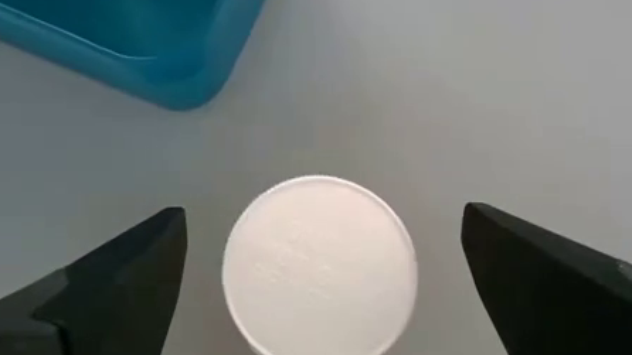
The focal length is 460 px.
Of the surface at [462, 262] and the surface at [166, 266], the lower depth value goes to the surface at [166, 266].
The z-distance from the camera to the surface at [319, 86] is 185 mm.
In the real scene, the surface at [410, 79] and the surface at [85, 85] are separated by 131 mm, point to point.
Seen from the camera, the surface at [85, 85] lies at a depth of 179 mm.
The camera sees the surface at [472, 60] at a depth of 190 mm.
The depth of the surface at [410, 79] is 187 mm.
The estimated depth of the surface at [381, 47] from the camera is 189 mm.
